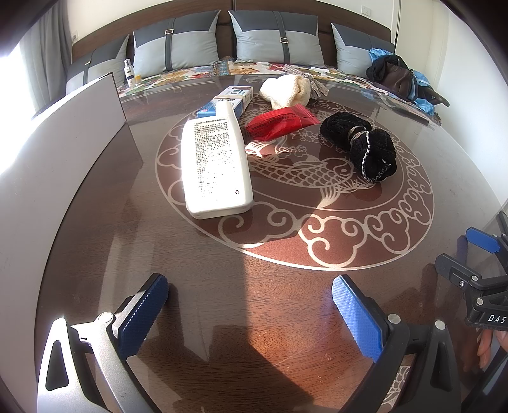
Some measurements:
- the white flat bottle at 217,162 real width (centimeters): 5.0
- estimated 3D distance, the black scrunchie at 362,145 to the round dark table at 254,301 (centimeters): 16.6
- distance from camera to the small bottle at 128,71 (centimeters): 64.4
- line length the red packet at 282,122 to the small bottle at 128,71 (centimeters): 105.5
